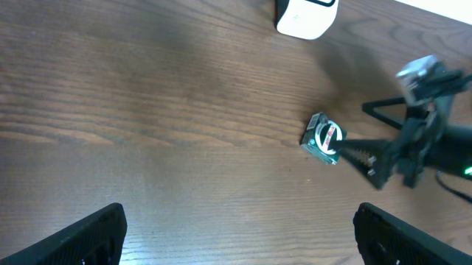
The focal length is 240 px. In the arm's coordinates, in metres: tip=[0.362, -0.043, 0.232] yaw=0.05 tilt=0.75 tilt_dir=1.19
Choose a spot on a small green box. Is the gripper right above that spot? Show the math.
Small green box: at (325, 131)
Where the gripper would land: (171, 193)
Offset right in the picture ≈ 0.232 m
Offset up in the picture ≈ 0.098 m
Picture right, in the arm's axes = (cos(yaw), sin(yaw)) = (cos(0.05), sin(0.05)) = (0.999, 0.050)
Picture up, in the arm's axes = (-sin(yaw), cos(yaw)) = (-0.050, 0.999)
Move = offset right × picture right + offset up × picture up = 0.232 × (0.999, 0.050) + 0.098 × (-0.050, 0.999) = (0.227, 0.110) m
Goal = tip + move = (0.362, -0.043) + (0.227, 0.110) = (0.589, 0.067) m
Distance to move = √(0.227² + 0.110²) = 0.252 m
Lined up (within 0.02 m)? 0.252 ≥ 0.02, so no
